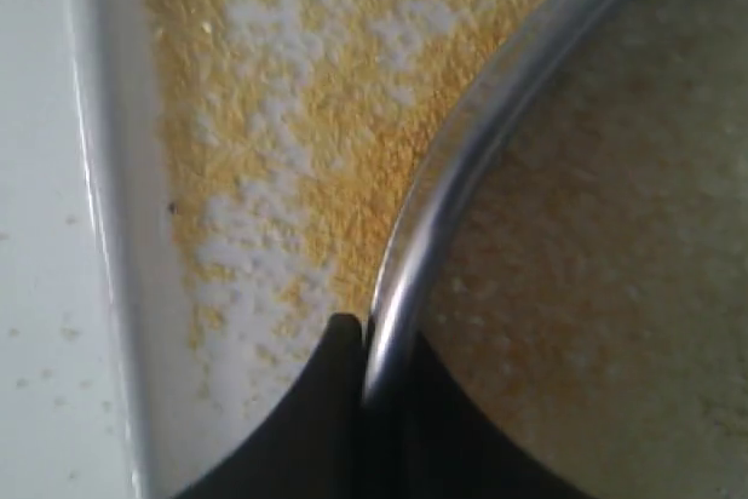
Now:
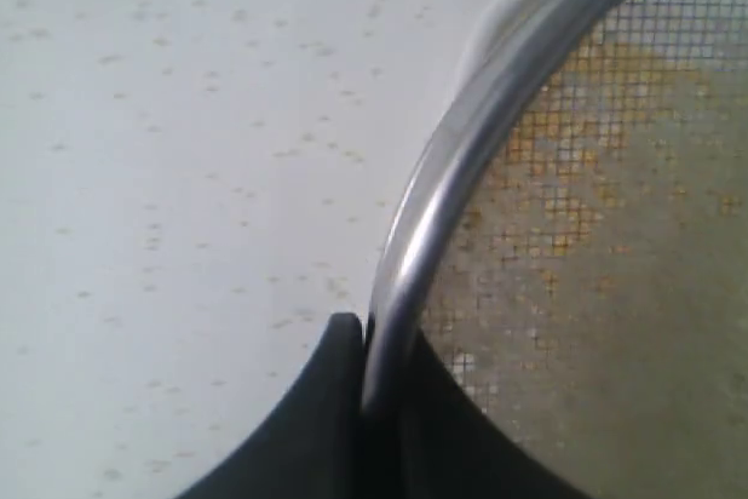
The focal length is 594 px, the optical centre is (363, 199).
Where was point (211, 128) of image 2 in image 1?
out of view
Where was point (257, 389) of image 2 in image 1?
[105, 483]
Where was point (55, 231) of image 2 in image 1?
out of view
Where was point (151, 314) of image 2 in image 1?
out of view
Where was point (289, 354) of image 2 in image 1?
[132, 435]
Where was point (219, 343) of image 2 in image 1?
[43, 444]
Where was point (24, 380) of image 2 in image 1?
out of view
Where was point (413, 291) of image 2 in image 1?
moved
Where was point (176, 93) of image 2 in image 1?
out of view
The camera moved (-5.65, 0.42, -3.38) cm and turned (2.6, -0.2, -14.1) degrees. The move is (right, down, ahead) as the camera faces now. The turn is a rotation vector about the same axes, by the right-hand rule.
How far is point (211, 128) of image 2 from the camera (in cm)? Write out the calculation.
Match in image 1: out of view, so can't triangulate
Depth by eye ≈ 19.2 cm
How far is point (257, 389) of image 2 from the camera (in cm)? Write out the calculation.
Match in image 1: (105, 483)
Lens distortion: small
Without the rotation = (105, 483) rotated by (-2.6, 0.2, 14.1) degrees = (36, 443)
Parallax in x = 36 - 257 = -221 px
Pixels from centre = 36 - 363 = -327 px
Depth = (focal length × move right - pixels from centre × move ahead) / parallax = (594 × (-5.65) - (-327) × (-3.38)) / (-221) = (-3356.1 - 1105.26) / (-221) = -4461.36 / (-221) = 20.2 cm
